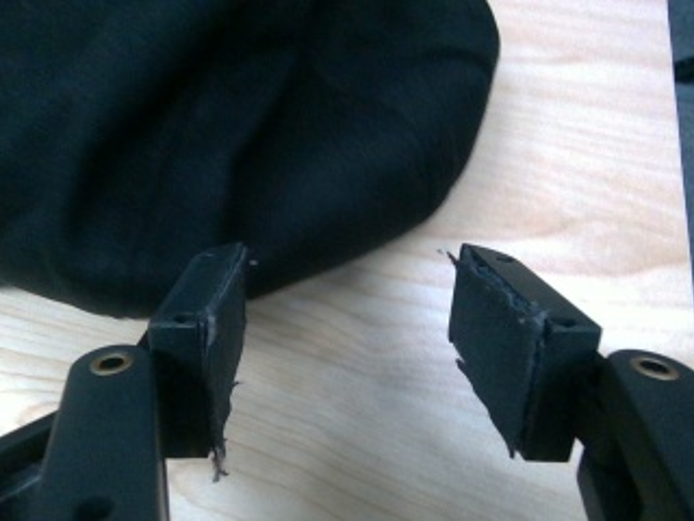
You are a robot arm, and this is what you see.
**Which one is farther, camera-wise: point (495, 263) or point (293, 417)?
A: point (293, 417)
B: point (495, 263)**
A

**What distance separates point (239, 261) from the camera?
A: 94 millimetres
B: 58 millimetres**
A

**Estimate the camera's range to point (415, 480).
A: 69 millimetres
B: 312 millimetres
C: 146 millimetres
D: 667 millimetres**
C

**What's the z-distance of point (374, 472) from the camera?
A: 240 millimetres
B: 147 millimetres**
B

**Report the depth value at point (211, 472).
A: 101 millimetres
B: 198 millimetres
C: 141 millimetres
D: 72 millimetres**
C

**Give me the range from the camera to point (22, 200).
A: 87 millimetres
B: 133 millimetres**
B

